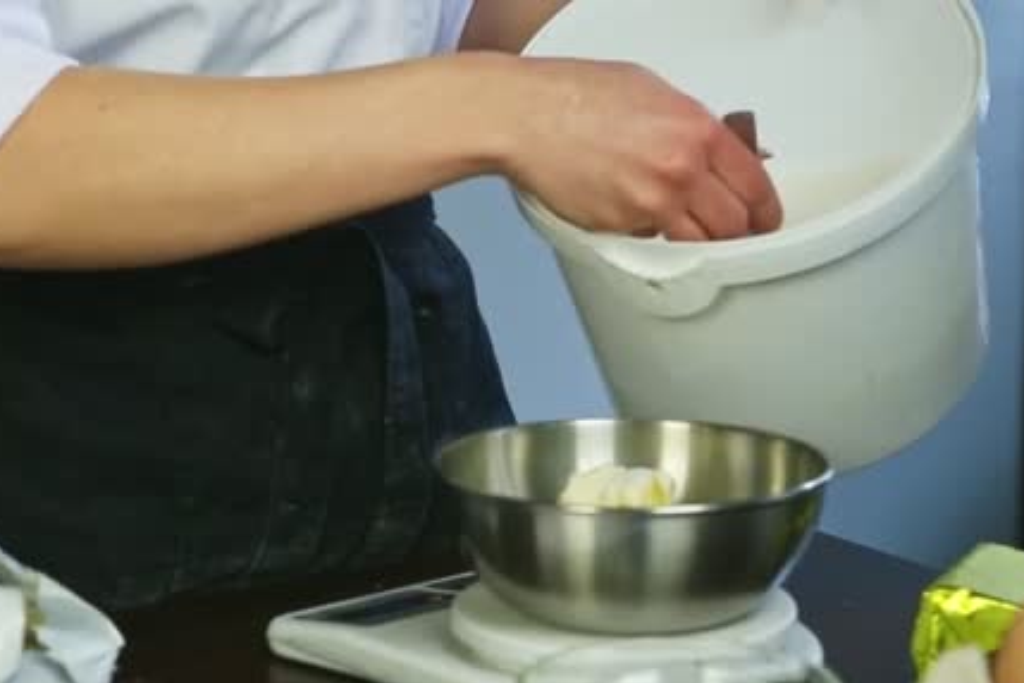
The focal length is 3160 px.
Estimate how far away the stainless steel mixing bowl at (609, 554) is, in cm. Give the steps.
Edges: (438, 472), (832, 472)
True size ≈ 17.5 cm
Apparent size = 832 - 438 = 394 px
Distance from the camera = focal length * true size / apparent size = 3160 * 17.5 / 394 = 140.4 cm
